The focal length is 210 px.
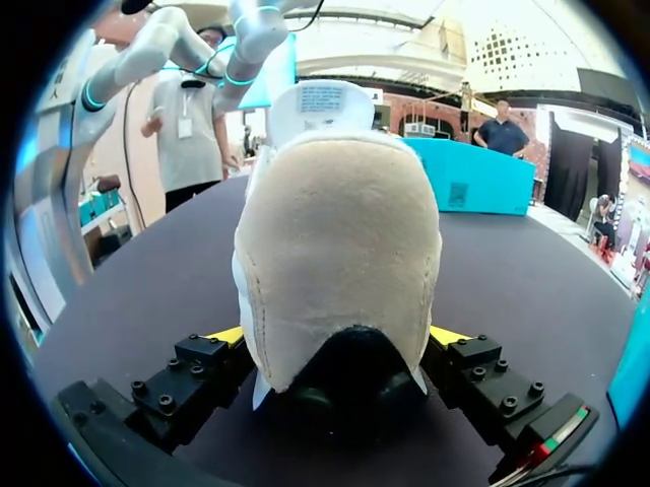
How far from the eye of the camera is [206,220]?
1.168 ft

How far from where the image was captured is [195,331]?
5.25 inches

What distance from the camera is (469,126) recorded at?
415.1cm

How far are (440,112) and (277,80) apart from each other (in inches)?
219.90

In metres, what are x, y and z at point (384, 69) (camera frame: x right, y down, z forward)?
(1.329, -5.295, 4.518)

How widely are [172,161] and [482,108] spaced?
639.7 centimetres

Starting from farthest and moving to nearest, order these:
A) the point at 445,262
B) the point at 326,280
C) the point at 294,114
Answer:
1. the point at 445,262
2. the point at 294,114
3. the point at 326,280

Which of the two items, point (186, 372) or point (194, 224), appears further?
point (194, 224)

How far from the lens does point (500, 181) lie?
0.350 m

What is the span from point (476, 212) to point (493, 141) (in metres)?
2.200

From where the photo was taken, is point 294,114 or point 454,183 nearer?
point 294,114

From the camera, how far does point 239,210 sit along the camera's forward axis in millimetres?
398

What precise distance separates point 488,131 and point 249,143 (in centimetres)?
435.7

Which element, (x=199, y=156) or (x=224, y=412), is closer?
(x=224, y=412)

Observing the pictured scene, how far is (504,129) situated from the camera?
1501 mm

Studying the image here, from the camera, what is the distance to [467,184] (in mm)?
351

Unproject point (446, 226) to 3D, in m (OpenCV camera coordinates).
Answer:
(0.173, -0.037, 0.313)

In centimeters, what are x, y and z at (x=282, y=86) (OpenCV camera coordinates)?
(-38.6, -112.0, 111.9)

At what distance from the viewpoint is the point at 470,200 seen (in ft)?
1.205

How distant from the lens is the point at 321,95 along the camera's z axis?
0.405 feet

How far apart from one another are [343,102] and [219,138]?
119.3 cm

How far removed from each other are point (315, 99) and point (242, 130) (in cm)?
486.0

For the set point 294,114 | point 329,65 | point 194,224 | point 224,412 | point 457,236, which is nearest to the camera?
point 224,412
